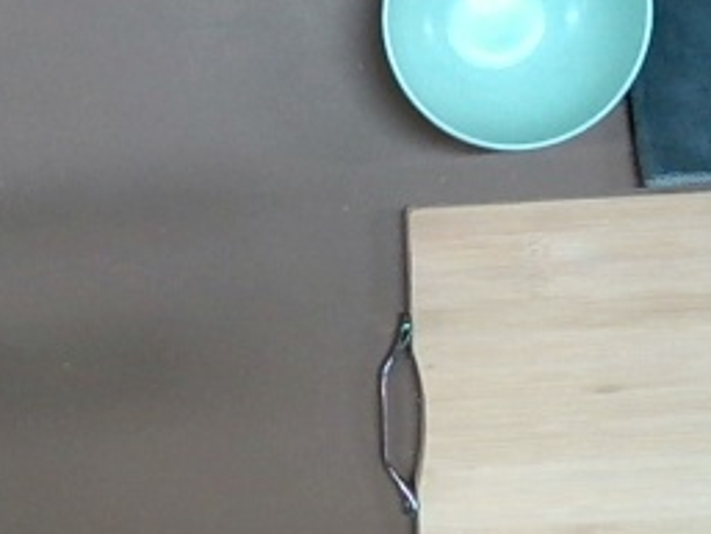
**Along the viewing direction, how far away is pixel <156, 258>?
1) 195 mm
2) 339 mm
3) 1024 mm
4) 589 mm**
4)

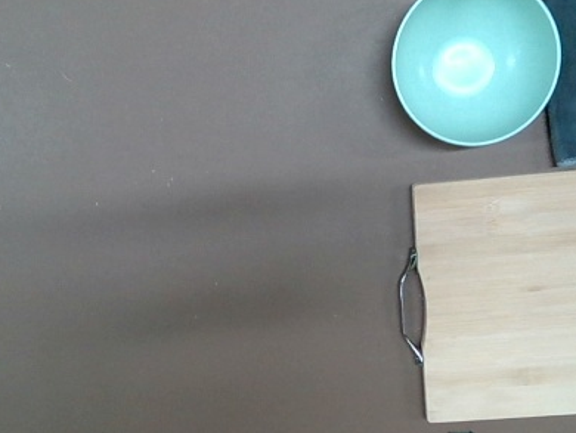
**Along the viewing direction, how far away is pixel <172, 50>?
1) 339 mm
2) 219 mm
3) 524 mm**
3)

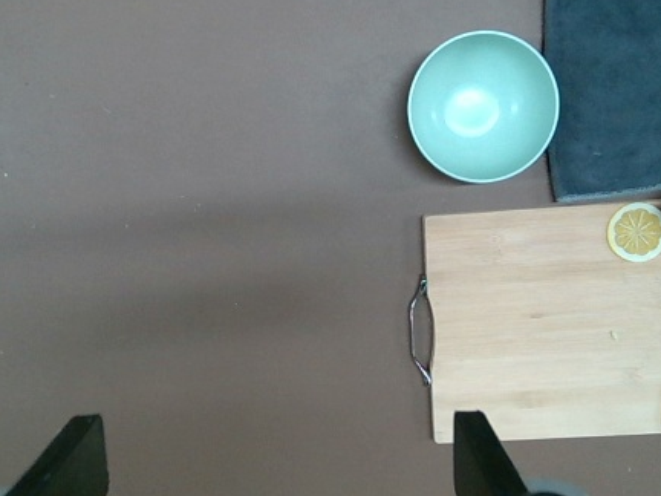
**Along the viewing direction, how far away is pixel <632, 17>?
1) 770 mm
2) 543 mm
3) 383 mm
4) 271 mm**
2)

